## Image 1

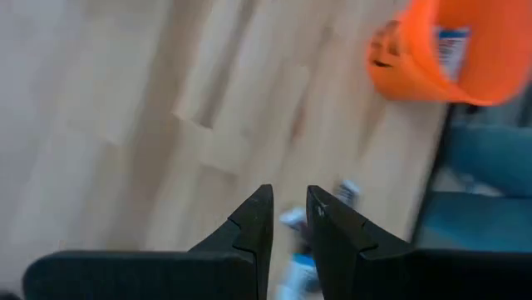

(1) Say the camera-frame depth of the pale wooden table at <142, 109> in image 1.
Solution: approximately 0.284 m
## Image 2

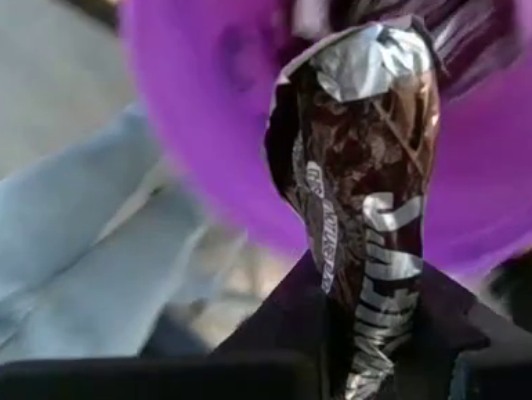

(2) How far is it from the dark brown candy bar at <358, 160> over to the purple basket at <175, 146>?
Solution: approximately 0.111 m
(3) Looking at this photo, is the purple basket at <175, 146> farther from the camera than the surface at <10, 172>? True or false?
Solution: false
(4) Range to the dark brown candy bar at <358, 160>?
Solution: approximately 0.064 m
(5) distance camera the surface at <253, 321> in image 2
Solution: approximately 0.069 m
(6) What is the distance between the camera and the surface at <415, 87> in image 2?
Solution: approximately 0.060 m
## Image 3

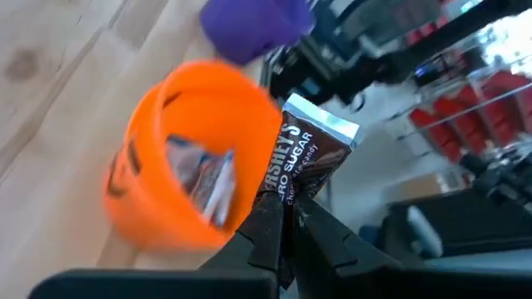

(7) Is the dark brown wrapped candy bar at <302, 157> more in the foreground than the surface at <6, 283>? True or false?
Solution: true
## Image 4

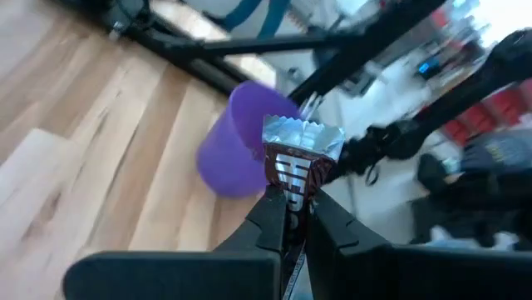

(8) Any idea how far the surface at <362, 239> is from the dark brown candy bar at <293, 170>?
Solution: approximately 0.037 m
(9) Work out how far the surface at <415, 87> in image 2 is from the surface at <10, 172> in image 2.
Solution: approximately 2.048 m
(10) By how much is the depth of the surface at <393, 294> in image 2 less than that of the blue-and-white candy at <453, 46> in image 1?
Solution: 0.241 m
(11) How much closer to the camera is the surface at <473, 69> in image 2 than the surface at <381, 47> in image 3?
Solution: 2.033 m
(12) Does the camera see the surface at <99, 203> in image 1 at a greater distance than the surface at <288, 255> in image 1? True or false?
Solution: false
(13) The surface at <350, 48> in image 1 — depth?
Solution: approximately 0.352 m
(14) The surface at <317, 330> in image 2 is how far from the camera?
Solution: approximately 0.065 m
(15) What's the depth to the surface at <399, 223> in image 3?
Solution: approximately 1.473 m
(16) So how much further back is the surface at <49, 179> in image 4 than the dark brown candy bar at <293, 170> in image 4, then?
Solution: approximately 0.170 m
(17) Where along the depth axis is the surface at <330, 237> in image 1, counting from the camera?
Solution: approximately 0.075 m
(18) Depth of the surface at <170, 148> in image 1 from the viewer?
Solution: approximately 0.294 m
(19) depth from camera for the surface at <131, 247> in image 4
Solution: approximately 0.285 m
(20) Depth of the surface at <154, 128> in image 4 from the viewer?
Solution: approximately 0.370 m
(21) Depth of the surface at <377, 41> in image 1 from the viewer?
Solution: approximately 0.340 m
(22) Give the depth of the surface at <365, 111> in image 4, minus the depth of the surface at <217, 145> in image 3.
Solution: 2.220 m
